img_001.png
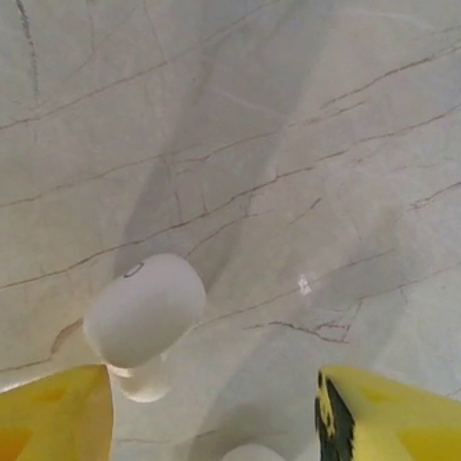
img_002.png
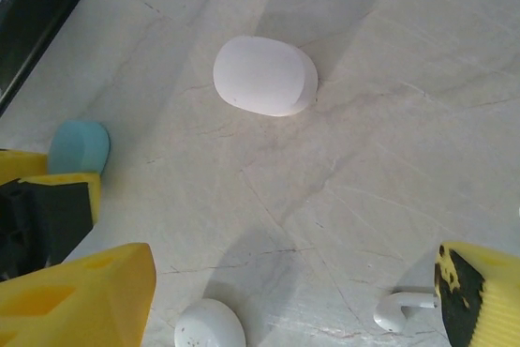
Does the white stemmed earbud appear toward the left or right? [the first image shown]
left

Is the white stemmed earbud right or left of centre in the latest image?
right

